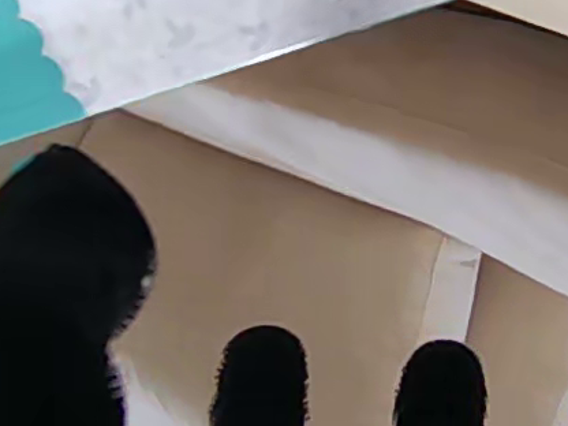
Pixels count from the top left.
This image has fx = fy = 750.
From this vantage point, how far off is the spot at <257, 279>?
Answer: about 0.609 m
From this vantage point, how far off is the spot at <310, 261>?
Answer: about 0.593 m
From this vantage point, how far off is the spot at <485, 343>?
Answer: about 0.506 m
